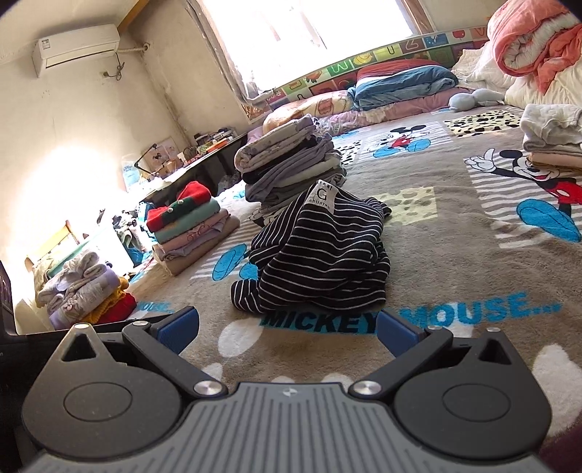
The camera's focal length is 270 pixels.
[INFO] the point at column 71, row 227 distance from lens (meters): 1.37
[INFO] distance camera to the point at column 247, row 118 (meters): 1.99
[INFO] additional distance the point at column 472, row 103 beyond the point at column 184, row 211 (meters): 0.13
[INFO] depth to the point at column 397, row 123 (meters): 1.05
[INFO] the point at column 63, row 221 camera range (meters): 1.34
[INFO] distance from camera to the point at column 201, row 112 (meters): 2.11
[INFO] est. distance the point at column 71, row 227 to the point at column 247, row 118 (meters): 1.55
